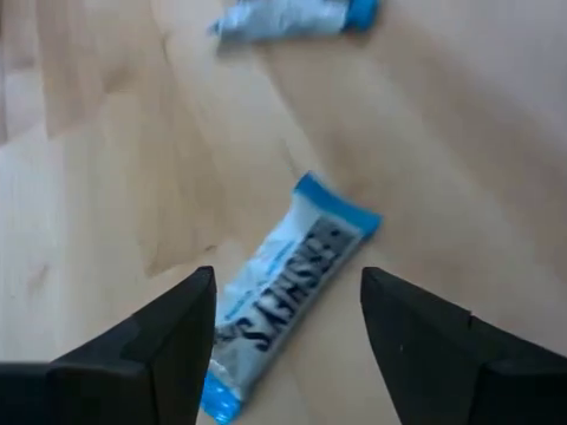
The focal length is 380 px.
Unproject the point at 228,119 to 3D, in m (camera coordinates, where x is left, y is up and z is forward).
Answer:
(0.028, 0.047, 0.192)

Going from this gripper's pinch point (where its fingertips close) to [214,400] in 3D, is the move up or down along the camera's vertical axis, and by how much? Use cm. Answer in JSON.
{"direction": "down", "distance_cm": 4.4}

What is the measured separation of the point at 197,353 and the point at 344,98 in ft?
0.44

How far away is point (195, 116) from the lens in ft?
0.65

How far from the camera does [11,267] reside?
0.19m

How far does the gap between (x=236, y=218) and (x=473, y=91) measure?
0.11 meters

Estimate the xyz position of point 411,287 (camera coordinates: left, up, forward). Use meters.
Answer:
(-0.030, -0.018, 0.092)

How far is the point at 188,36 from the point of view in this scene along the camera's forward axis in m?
0.23

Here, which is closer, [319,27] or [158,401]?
[158,401]

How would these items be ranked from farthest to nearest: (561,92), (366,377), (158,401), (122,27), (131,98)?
(122,27)
(131,98)
(561,92)
(366,377)
(158,401)

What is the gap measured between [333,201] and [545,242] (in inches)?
2.74

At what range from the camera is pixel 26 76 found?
0.27 m

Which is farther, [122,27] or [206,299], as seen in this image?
[122,27]

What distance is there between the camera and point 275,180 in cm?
16.8

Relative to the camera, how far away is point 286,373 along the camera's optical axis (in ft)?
0.43

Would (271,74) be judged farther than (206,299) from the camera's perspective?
Yes

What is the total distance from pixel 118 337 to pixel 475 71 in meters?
0.17

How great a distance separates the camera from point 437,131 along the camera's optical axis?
0.518ft

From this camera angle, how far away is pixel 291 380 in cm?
12.9

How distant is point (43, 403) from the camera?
0.03 metres

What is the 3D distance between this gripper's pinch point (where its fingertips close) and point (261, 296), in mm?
26

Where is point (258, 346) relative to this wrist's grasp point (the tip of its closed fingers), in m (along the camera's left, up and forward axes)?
(0.010, -0.025, 0.017)

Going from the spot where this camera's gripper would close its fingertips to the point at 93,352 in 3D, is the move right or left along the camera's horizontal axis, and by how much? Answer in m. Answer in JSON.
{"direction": "left", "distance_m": 0.032}

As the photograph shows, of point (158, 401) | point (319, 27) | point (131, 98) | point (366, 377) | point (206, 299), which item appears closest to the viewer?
point (158, 401)

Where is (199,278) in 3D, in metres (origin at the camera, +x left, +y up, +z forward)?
(0.021, -0.016, 0.094)

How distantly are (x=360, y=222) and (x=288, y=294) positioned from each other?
38 millimetres

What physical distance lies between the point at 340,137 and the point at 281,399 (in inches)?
4.22
